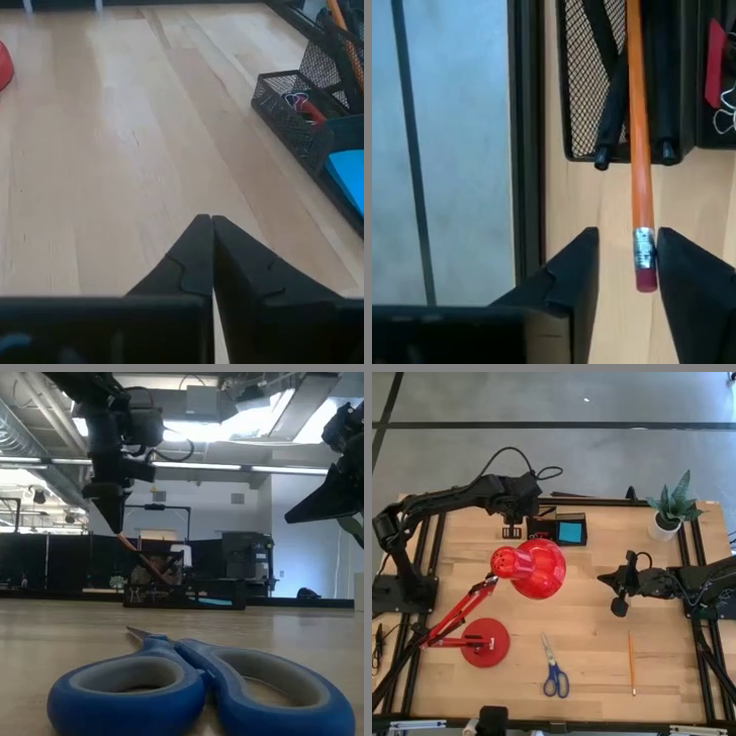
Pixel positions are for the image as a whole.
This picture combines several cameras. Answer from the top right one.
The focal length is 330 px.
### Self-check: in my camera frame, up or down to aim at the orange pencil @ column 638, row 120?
Up.

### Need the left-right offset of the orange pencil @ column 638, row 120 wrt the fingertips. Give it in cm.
0.4 centimetres right.

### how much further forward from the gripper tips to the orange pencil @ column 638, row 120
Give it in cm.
About 2.2 centimetres.

